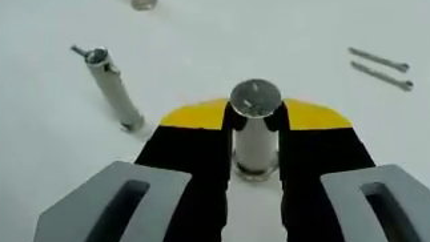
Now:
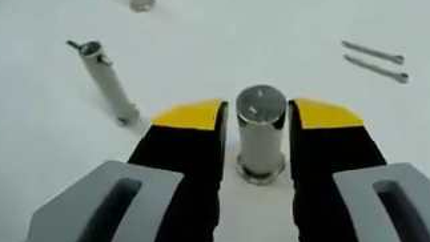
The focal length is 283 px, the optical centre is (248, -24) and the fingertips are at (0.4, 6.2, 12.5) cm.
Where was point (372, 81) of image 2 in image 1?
[377, 89]
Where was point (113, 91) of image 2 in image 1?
[119, 98]
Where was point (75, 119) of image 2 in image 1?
[76, 123]
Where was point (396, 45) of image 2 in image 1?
[400, 52]
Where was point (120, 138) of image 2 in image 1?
[124, 143]
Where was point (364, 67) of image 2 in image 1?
[370, 74]
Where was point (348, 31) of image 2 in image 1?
[353, 36]
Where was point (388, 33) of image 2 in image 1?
[391, 38]
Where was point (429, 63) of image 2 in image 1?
out of view
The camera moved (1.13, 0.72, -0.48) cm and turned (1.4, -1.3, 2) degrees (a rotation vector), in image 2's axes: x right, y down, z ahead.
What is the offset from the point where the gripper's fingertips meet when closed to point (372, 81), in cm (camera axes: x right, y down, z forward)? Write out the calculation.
Same point in image 1: (377, 89)
Lens distortion: too large to triangulate
Depth ~ 17.7 cm
Right of the camera ~ 8.7 cm
Down from the camera ~ 7.4 cm
Offset = (right, down, depth) - fingertips = (8.7, 7.4, 17.7) - (0.4, 6.2, 12.5) = (8.3, 1.2, 5.2) cm
Between the fingers? no
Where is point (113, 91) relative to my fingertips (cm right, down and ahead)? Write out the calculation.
Same point in image 1: (119, 98)
Lens distortion: too large to triangulate
Depth ~ 13.7 cm
Right of the camera ~ -7.6 cm
Down from the camera ~ 6.5 cm
Offset = (right, down, depth) - fingertips = (-7.6, 6.5, 13.7) - (0.4, 6.2, 12.5) = (-8.0, 0.3, 1.2) cm
Between the fingers? no
